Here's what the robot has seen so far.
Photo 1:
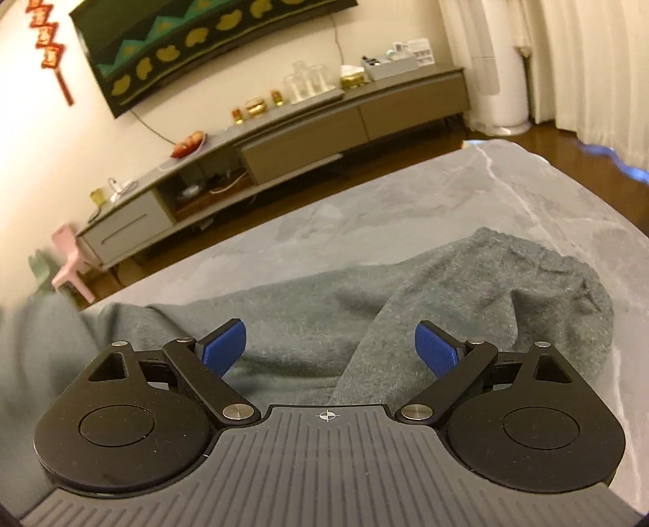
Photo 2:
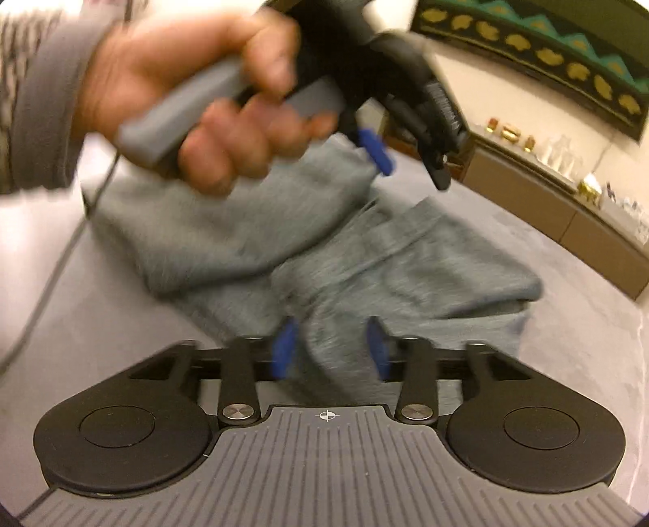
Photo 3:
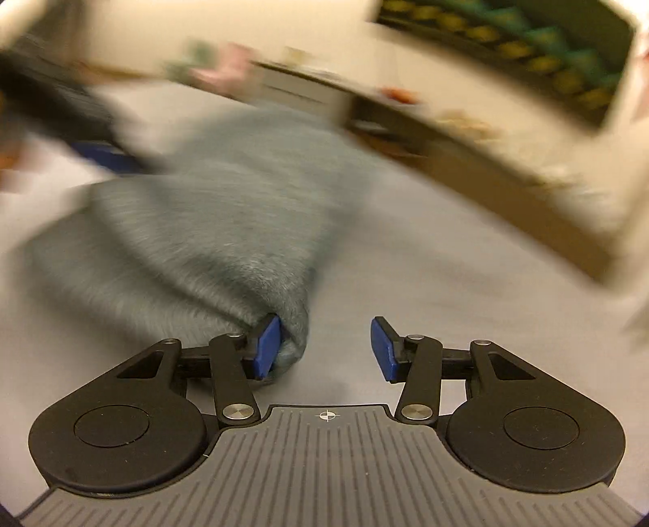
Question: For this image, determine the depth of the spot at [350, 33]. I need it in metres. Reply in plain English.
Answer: Around 1.44 m.

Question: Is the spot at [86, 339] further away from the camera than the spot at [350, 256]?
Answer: No.

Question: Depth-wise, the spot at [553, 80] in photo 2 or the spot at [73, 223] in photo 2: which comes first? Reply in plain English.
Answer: The closer one is the spot at [73, 223] in photo 2.

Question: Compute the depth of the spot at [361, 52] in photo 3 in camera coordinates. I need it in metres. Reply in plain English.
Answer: Close to 1.49 m.

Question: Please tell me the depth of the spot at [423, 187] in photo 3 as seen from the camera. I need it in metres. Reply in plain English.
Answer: It's 0.50 m away.

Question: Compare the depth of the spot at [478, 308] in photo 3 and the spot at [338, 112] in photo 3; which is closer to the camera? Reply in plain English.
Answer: I'd say the spot at [478, 308] in photo 3.

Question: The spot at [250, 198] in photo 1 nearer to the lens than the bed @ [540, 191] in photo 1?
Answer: No.

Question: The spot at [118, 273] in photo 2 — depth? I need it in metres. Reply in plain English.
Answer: Looks like 0.20 m.

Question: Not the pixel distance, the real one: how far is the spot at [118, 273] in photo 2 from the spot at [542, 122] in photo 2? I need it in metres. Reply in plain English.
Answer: Estimated: 1.79 m.

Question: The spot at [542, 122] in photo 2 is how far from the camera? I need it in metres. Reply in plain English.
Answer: 1.18 m or so.

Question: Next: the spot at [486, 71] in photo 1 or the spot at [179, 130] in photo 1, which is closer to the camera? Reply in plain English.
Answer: That would be the spot at [486, 71] in photo 1.

